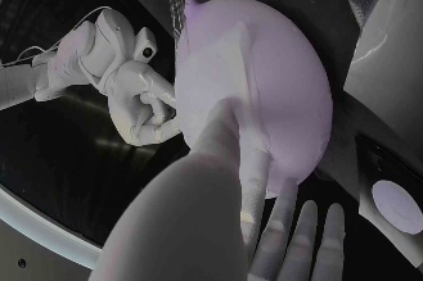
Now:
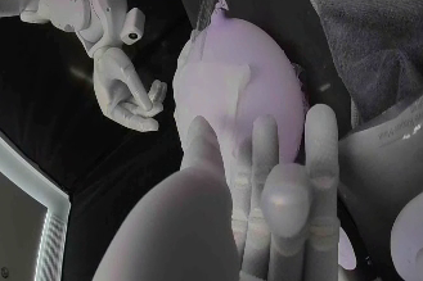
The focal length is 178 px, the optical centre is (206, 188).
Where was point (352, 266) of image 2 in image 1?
[420, 226]
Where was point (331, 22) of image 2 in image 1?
out of view
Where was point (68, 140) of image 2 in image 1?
[106, 203]
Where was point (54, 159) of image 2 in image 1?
[96, 225]
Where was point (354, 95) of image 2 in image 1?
out of view
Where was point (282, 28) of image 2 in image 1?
out of view
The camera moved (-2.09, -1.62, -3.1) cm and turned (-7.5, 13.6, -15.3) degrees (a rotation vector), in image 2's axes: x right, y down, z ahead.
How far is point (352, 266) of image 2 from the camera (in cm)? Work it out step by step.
Same point in image 1: (420, 226)
Lens distortion: too large to triangulate
Depth by eye ~ 20.0 cm
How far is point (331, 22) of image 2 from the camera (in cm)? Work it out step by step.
Same point in image 1: out of view, so can't triangulate
Depth by eye ~ 8.7 cm
